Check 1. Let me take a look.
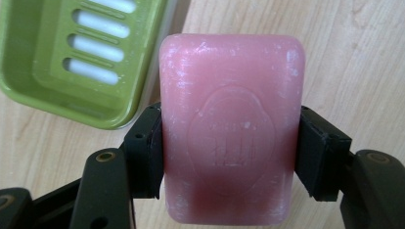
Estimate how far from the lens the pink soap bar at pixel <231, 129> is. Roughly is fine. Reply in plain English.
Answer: The z-distance from the camera to the pink soap bar at pixel <231, 129> is 0.07 m.
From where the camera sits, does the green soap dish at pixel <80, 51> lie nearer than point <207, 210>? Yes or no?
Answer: No
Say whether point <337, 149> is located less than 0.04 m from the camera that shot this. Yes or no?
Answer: No
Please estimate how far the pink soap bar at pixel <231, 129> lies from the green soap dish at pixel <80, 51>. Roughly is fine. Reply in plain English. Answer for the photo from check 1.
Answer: The Euclidean distance from the pink soap bar at pixel <231, 129> to the green soap dish at pixel <80, 51> measures 0.13 m.
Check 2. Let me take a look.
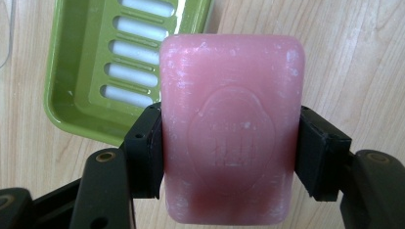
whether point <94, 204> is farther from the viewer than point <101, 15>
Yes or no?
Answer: No
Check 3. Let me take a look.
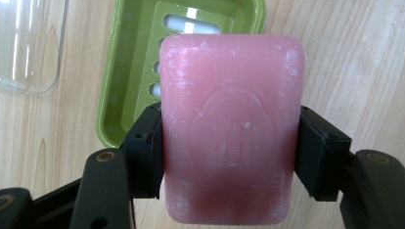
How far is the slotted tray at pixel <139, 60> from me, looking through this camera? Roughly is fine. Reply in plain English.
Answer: Looking through the camera, the slotted tray at pixel <139, 60> is about 0.15 m away.
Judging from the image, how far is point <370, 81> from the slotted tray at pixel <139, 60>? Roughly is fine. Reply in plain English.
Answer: A straight line from point <370, 81> to the slotted tray at pixel <139, 60> would be 0.17 m long.
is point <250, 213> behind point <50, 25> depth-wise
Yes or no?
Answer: No
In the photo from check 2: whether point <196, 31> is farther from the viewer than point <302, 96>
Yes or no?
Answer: No
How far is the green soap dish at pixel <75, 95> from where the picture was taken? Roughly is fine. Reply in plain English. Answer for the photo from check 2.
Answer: The green soap dish at pixel <75, 95> sits 0.15 m from the camera.
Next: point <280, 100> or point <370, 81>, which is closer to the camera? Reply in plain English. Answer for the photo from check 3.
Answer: Comparing point <280, 100> and point <370, 81>, the smaller distance from the camera belongs to point <280, 100>.
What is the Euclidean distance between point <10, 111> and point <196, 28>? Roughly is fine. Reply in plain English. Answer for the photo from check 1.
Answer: The 3D distance between point <10, 111> and point <196, 28> comes to 0.17 m.
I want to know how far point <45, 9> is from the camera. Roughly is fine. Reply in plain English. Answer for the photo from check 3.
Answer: The distance from the camera to point <45, 9> comes out to 0.17 m.
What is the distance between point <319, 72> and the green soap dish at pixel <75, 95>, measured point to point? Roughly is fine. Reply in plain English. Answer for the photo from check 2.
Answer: Measured point to point, point <319, 72> and the green soap dish at pixel <75, 95> are 0.18 m apart.
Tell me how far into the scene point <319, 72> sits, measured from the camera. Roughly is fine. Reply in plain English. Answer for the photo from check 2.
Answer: Point <319, 72> has a depth from the camera of 0.16 m.
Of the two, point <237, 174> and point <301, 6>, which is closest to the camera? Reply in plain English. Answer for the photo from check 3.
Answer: Weighing point <237, 174> against point <301, 6> for camera distance, the nearer is point <237, 174>.
